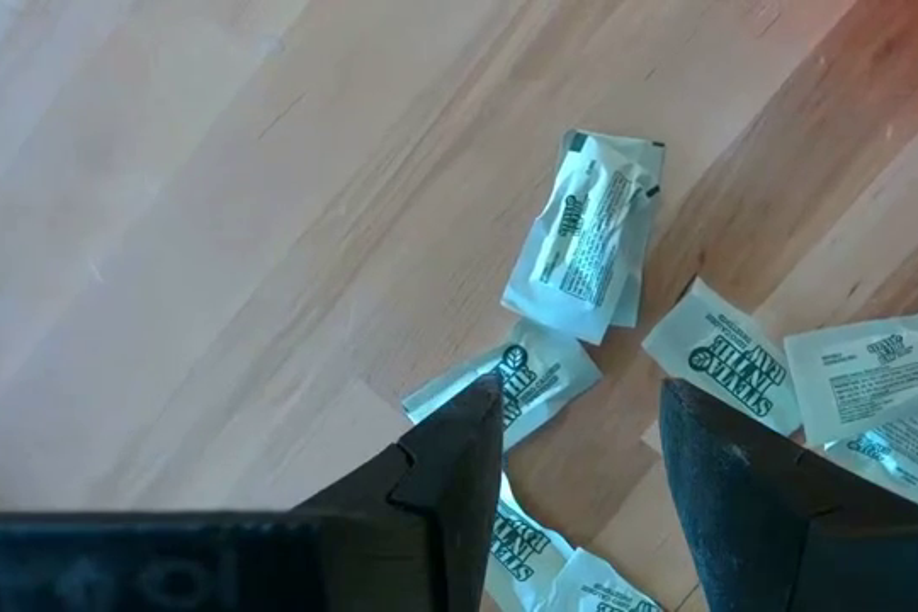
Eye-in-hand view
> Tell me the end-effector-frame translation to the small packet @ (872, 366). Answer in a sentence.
The TCP reaches the small packet @ (872, 366) after a tool-frame translation of 0.10 m to the right, 0.02 m down and 0.06 m forward.
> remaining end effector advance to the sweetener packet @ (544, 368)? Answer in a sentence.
The approach depth from the fingertips to the sweetener packet @ (544, 368) is about 0.07 m.
